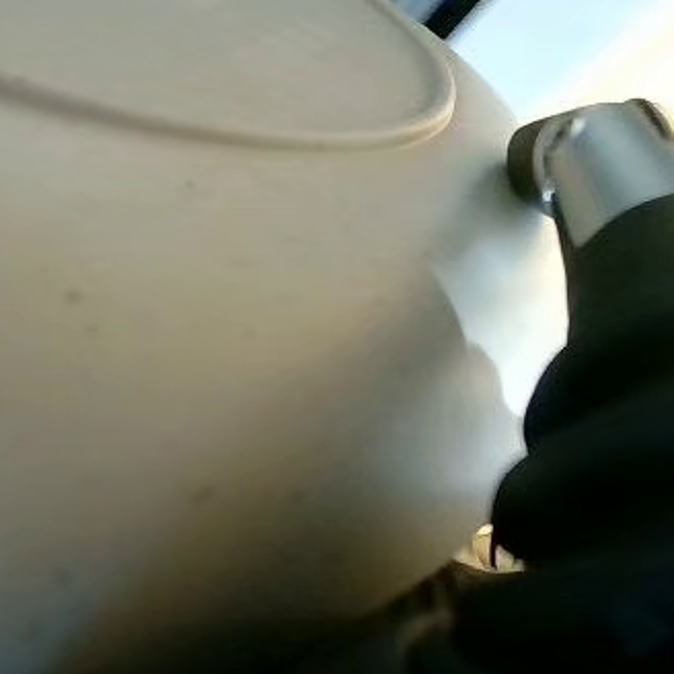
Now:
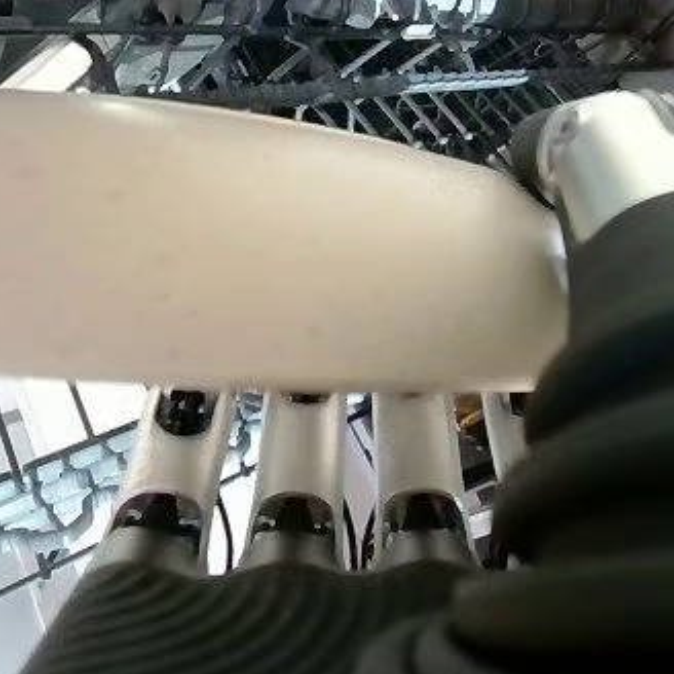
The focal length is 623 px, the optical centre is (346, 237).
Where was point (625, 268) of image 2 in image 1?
on the gripper
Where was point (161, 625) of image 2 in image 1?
on the gripper
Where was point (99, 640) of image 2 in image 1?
on the gripper
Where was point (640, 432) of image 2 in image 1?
on the gripper
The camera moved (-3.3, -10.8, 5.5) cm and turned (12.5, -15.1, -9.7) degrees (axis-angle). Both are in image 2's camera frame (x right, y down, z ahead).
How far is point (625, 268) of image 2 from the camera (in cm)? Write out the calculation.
In image 1: it moves with the camera, so can't triangulate
Estimated depth ≈ 6.3 cm
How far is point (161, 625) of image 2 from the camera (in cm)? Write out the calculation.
In image 1: it moves with the camera, so can't triangulate
Estimated depth ≈ 6.9 cm
